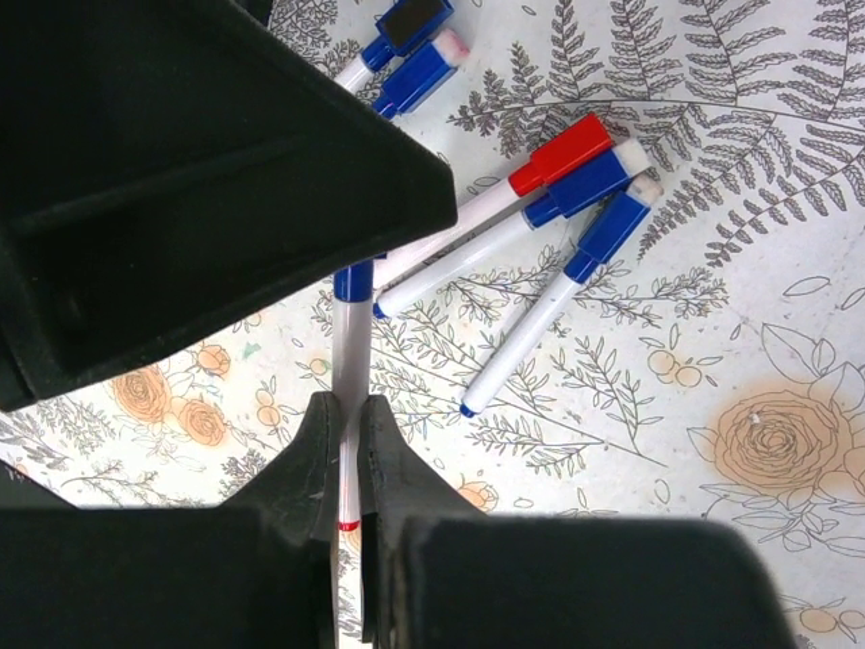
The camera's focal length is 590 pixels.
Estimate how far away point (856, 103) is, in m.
0.169
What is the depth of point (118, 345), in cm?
8.6
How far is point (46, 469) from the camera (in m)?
0.375
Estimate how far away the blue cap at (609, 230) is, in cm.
18.4
